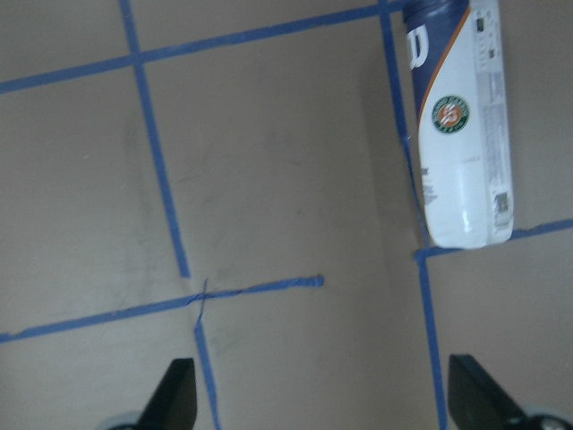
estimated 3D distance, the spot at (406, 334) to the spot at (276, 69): 0.30 m
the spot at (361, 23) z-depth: 0.39 m
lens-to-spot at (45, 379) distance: 0.44 m
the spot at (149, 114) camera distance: 0.40 m
